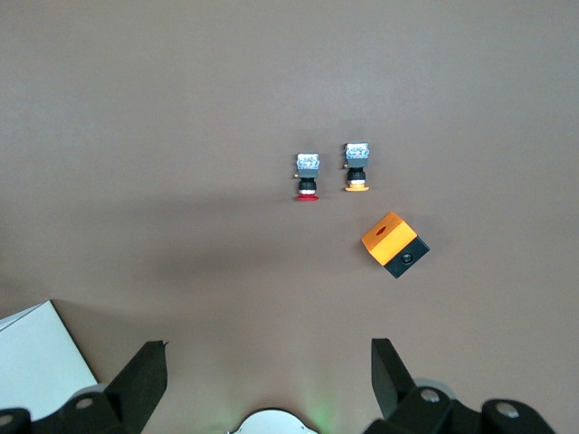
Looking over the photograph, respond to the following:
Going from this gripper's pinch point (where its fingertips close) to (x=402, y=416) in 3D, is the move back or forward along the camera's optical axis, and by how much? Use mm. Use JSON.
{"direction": "back", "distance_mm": 68}

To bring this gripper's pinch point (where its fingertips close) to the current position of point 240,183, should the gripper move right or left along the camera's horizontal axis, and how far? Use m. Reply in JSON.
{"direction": "left", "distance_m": 0.077}

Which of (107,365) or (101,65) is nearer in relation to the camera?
(101,65)

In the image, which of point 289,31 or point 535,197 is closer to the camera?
point 289,31

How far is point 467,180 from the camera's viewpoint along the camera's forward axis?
589 millimetres

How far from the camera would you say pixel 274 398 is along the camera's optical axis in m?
0.695

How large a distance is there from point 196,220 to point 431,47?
47.6 centimetres

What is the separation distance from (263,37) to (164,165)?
0.862 feet

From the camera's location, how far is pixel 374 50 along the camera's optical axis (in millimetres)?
545

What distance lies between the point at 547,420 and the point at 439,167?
1.871ft

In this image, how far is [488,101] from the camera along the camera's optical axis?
0.559 meters

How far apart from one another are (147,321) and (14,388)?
0.677ft

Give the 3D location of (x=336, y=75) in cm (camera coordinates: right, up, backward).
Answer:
(7.2, 22.7, -55.5)

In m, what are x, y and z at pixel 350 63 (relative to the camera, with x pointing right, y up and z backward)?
(0.093, 0.244, -0.550)

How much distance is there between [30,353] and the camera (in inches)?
22.41

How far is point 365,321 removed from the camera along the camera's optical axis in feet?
2.143

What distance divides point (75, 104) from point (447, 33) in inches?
23.88

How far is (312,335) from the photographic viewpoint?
0.662m

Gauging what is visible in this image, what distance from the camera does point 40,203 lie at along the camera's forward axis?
61.1cm

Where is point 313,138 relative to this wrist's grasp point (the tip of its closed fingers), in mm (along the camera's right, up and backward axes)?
(47, 191, -414)

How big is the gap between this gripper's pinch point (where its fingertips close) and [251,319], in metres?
0.513

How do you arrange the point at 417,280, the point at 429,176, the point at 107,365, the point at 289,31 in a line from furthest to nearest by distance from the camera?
1. the point at 107,365
2. the point at 417,280
3. the point at 429,176
4. the point at 289,31

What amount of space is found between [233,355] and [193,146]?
401mm

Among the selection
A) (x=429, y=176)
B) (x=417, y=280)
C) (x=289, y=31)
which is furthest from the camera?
(x=417, y=280)

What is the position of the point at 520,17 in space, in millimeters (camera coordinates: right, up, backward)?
(350, 307, -530)

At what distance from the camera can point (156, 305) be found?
0.651 m

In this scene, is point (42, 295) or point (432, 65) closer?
point (432, 65)
